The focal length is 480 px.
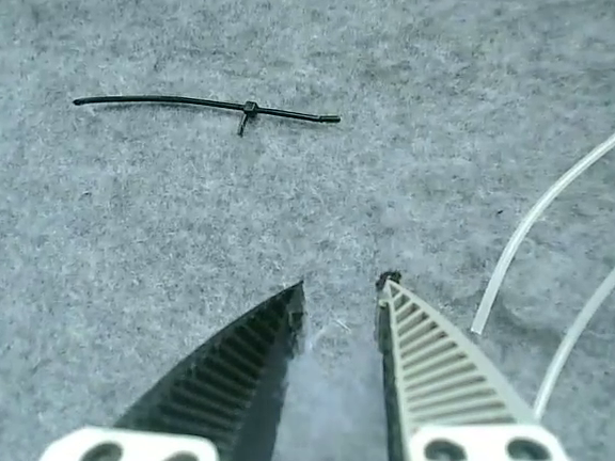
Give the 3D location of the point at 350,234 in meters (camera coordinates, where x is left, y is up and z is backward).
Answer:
(-0.015, -0.001, -0.171)

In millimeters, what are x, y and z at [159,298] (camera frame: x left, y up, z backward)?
(56, -26, -184)

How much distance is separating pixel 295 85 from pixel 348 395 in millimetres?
115

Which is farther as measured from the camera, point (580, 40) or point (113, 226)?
point (113, 226)

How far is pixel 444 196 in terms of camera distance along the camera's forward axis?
16.6 centimetres

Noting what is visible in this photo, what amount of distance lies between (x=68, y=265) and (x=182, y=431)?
0.136 metres

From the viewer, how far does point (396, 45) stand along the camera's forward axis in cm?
17.8

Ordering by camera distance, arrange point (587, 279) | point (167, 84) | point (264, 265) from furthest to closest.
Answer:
point (167, 84) > point (264, 265) > point (587, 279)

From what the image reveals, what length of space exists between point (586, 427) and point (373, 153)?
0.365 ft

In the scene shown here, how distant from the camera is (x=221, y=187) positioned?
18.5cm

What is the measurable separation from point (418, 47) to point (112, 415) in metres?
0.176

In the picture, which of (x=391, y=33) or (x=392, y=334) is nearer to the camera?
(x=392, y=334)

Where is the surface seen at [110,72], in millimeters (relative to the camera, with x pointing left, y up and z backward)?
(83, 66, -204)

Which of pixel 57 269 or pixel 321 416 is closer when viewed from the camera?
pixel 321 416

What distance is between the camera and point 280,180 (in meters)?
0.180

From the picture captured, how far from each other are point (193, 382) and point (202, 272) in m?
0.090

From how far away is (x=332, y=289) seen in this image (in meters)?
0.169

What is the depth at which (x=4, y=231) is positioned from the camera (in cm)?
20.4

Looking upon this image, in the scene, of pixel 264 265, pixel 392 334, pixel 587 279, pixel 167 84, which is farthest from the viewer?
pixel 167 84

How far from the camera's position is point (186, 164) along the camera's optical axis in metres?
0.190

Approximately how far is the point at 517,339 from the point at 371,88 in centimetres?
10.1

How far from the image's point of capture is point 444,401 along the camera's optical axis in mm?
87

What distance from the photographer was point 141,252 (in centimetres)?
18.9
